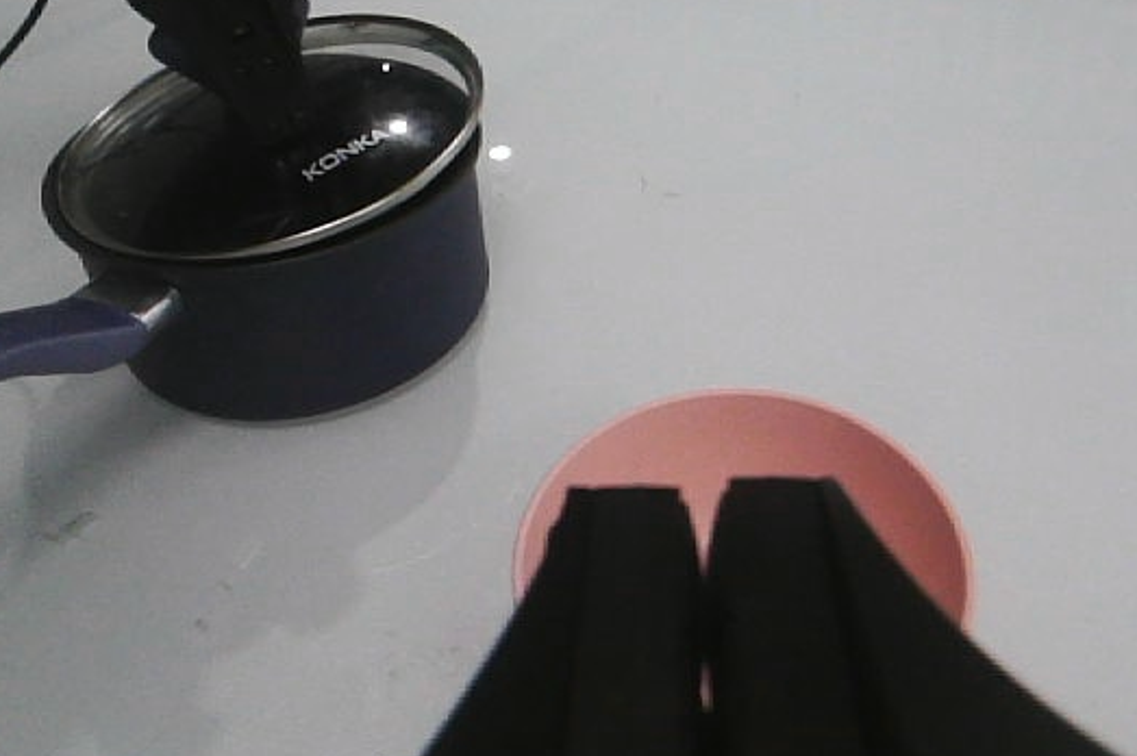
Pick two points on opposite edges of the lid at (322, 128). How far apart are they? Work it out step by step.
True size ≈ 16.9 cm
Edges: (65, 217), (478, 75)
Size in the image = √((478 − 65)² + (217 − 75)²) = 437 px
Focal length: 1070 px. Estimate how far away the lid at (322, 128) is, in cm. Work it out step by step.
Depth = focal length × true size ÷ size in the image = 1070 × 16.9 ÷ 437 = 41.4 cm
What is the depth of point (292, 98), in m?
0.421
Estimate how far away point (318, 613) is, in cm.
36.6
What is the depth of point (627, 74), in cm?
69.0
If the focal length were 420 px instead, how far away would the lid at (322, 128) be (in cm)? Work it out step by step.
Depth = focal length × true size ÷ size in the image = 420 × 16.9 ÷ 437 = 16.2 cm
